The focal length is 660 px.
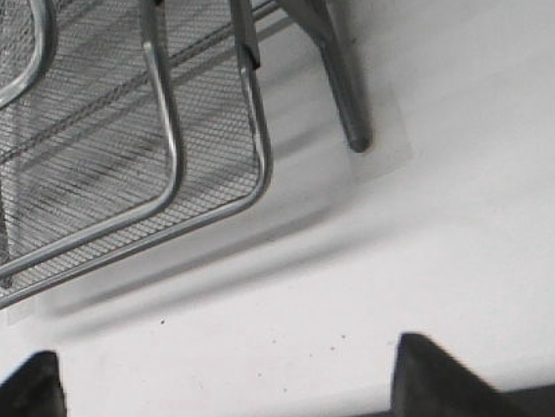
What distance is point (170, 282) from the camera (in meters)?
0.37

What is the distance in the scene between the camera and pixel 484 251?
27.7 centimetres

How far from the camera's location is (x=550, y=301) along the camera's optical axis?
260mm

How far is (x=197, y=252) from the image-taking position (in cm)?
36.6

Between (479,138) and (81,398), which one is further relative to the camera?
(81,398)

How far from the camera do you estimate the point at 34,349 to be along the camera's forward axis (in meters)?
0.43

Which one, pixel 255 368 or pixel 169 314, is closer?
pixel 255 368

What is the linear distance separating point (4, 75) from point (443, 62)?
19.0 cm

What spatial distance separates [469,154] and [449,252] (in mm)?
43

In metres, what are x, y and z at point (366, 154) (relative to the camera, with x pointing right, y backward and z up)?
(0.042, -0.318, 0.025)

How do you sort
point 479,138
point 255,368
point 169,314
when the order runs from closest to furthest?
point 479,138 < point 255,368 < point 169,314

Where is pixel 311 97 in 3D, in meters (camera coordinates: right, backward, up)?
(0.017, -0.344, 0.057)

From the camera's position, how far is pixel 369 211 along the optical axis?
0.31 meters

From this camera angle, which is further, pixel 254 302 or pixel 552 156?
pixel 254 302

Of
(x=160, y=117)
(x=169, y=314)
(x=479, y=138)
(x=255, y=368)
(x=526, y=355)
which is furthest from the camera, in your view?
(x=169, y=314)

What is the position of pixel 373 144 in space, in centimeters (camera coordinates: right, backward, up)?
(4.5, -31.7, 3.0)

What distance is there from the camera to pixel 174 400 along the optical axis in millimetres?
352

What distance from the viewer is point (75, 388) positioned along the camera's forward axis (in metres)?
0.40

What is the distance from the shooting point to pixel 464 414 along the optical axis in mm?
87

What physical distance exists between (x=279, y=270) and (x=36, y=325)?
20.0cm

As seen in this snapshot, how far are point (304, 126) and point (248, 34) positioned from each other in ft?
0.26

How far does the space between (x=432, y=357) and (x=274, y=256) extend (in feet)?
0.77
